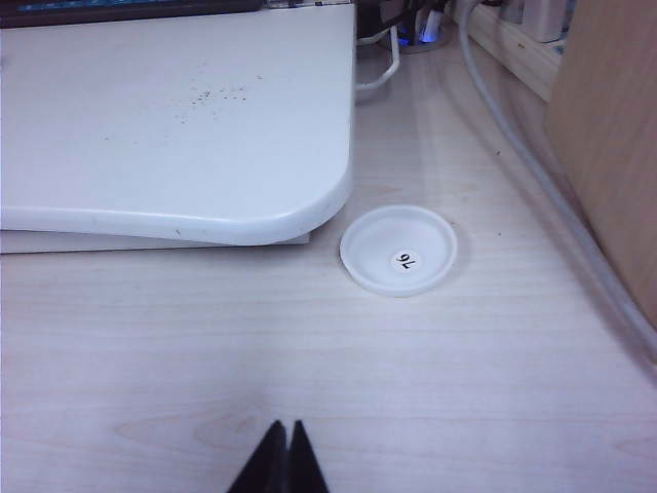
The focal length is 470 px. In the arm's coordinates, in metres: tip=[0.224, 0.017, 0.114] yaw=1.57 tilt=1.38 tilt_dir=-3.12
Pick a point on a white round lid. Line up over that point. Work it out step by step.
White round lid: at (397, 251)
Going straight down, the gripper lands: below the image
Offset right in the image ≈ 0.033 m
Offset up in the image ≈ 0.160 m
Image right, in the arm's axes = (cos(yaw), sin(yaw)) = (cos(1.57), sin(1.57)) = (0.001, 1.000)
Image up, in the arm's axes = (-sin(yaw), cos(yaw)) = (-1.000, 0.001)
Move = offset right × image right + offset up × image up = 0.033 × (0.001, 1.000) + 0.160 × (-1.000, 0.001) = (-0.160, 0.033) m
Goal = tip + move = (0.224, 0.017) + (-0.160, 0.033) = (0.064, 0.050) m
Distance to move = √((-0.160)² + 0.033²) = 0.163 m
Lined up before the move (within 0.02 m)? 0.163 ≥ 0.02, so no
